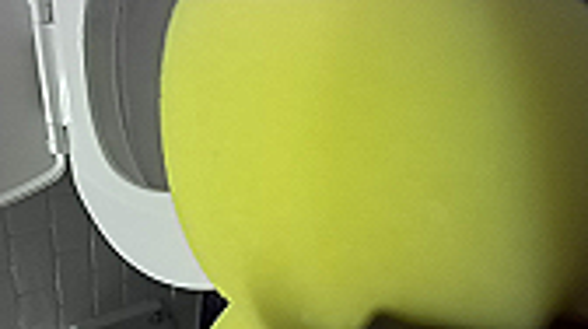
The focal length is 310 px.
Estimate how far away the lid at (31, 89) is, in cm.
40.6
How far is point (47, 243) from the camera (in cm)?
73.1
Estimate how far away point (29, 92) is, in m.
0.40
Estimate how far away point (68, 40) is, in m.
0.37
